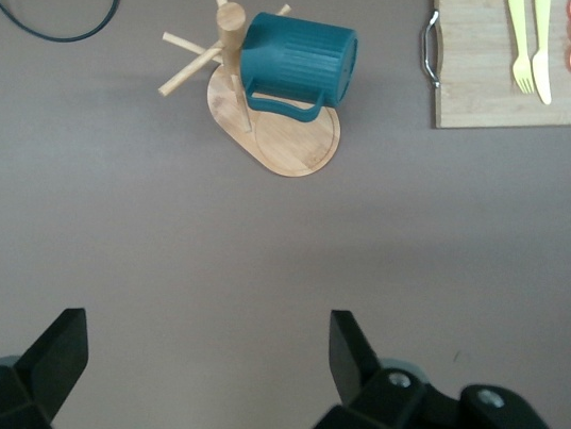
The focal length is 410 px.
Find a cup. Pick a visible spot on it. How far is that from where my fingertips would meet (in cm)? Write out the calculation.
Where the fingertips would meet: at (208, 335), depth ~ 16.4 cm
Cup: at (298, 60), depth ~ 37.6 cm
Forward = object depth - fingertip depth = 37.6 - 16.4 = 21.2 cm
Right of the fingertips ~ 6.9 cm
Down from the fingertips ~ -17.1 cm
Distance = sqrt(forward**2 + right**2 + down**2) = sqrt(21.2**2 + 6.9**2 + (-17.1)**2) = 28.1 cm
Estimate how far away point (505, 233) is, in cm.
64.1
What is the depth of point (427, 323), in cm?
64.6
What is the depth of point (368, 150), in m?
0.638
